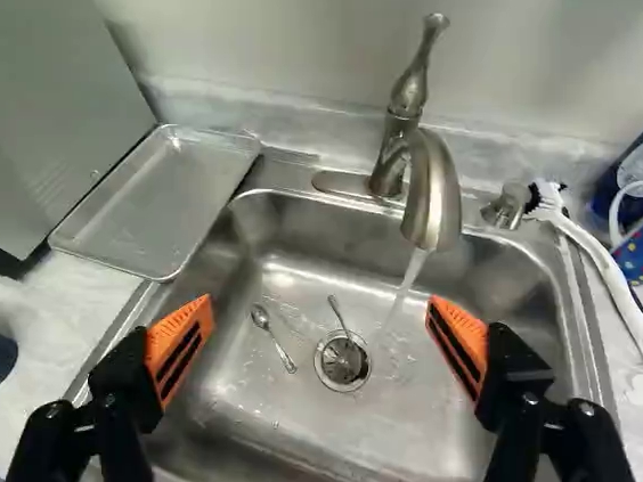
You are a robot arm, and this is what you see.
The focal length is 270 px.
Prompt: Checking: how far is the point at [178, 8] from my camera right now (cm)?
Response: around 42.2 cm

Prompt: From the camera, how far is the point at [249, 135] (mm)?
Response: around 556 mm

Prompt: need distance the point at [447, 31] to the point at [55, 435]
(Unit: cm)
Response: around 52.1 cm

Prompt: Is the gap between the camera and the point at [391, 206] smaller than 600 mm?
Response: yep

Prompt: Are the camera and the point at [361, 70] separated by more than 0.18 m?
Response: yep

